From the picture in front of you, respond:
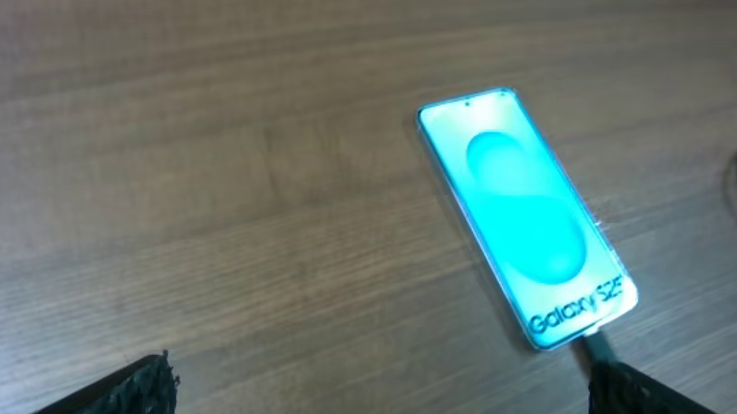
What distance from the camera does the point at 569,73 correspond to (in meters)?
0.30

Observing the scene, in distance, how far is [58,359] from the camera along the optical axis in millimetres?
175

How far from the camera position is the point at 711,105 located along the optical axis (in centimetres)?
32.2

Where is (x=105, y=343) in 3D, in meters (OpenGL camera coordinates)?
(-0.105, -0.054, -0.180)

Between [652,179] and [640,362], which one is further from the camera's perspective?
[652,179]

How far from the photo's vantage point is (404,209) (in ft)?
0.76

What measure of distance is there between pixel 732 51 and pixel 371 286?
37.5 centimetres

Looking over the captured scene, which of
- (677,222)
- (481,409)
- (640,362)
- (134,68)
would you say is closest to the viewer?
(481,409)

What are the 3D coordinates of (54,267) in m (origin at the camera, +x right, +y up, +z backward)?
(-0.130, -0.025, -0.189)

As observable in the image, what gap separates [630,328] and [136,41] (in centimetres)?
30.5

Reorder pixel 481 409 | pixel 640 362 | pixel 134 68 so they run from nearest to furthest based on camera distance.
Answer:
pixel 481 409
pixel 640 362
pixel 134 68

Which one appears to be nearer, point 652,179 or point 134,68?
point 134,68

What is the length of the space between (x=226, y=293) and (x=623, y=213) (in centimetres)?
22.7

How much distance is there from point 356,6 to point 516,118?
12.6 cm

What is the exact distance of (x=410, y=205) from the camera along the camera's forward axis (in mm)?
234

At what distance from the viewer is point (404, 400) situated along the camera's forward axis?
19.1cm

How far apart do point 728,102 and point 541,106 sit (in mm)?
170

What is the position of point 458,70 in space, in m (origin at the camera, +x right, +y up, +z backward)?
(0.058, 0.087, -0.285)

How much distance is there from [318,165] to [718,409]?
0.24 m

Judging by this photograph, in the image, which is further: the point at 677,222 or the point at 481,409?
the point at 677,222

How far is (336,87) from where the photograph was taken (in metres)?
0.26

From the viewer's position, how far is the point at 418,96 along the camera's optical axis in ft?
0.88

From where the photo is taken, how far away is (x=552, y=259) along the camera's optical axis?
0.741 feet
